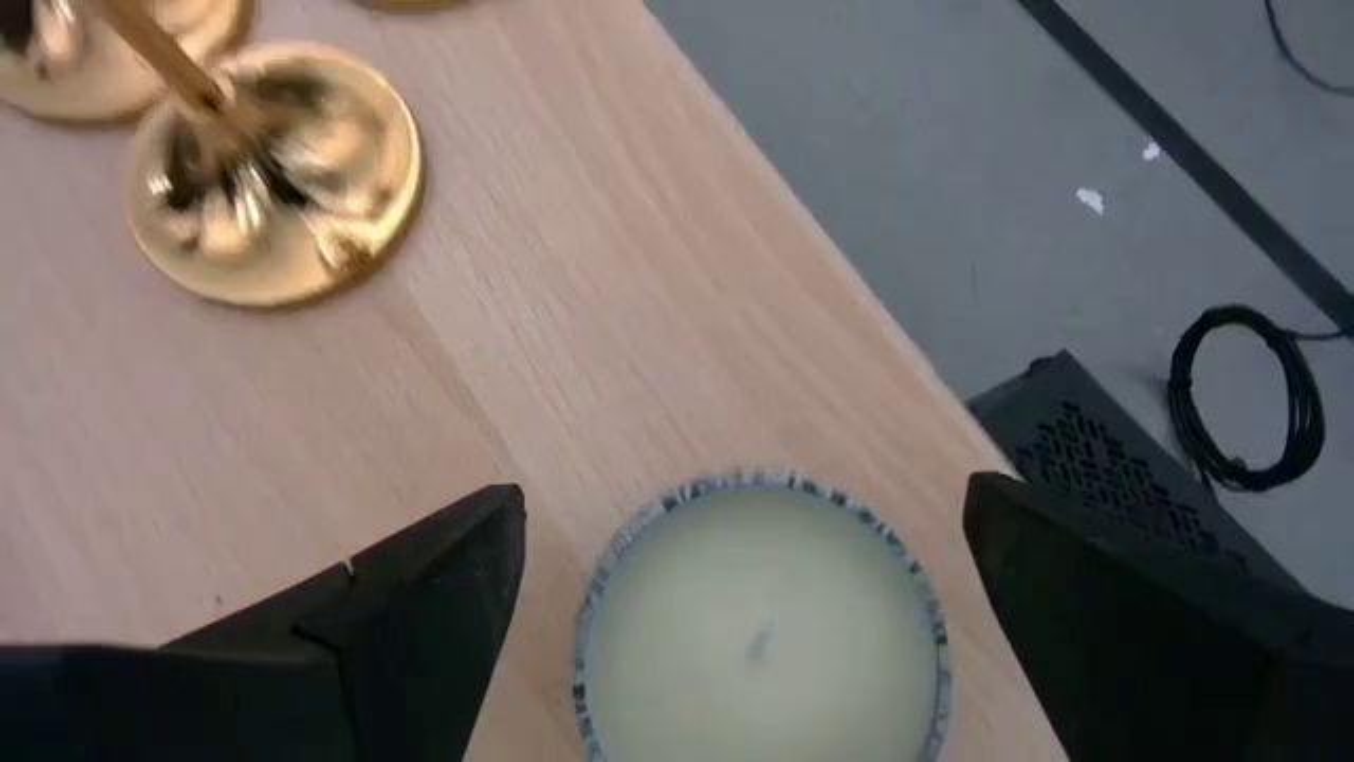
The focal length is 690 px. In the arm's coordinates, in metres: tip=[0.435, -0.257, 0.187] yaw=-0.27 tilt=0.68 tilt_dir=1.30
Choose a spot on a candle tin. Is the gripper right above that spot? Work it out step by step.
Candle tin: pixel (758, 627)
Where the gripper would land: (744, 506)
Gap right in the image ≈ 0.002 m
Gap up in the image ≈ -0.019 m
Image right, in the arm's axes = (cos(yaw), sin(yaw)) = (cos(-0.27), sin(-0.27)) = (0.964, -0.267)
Image up, in the arm's axes = (-sin(yaw), cos(yaw)) = (0.267, 0.964)
Move = gap right × image right + gap up × image up = 0.002 × (0.964, -0.267) + (-0.019) × (0.267, 0.964) = (-0.003, -0.019) m
Goal = tip + move = (0.435, -0.257) + (-0.003, -0.019) = (0.432, -0.276) m
Length of the move = √((-0.003)² + (-0.019)²) = 0.019 m
Lined up (within 0.02 m)? 0.019 < 0.02, so yes
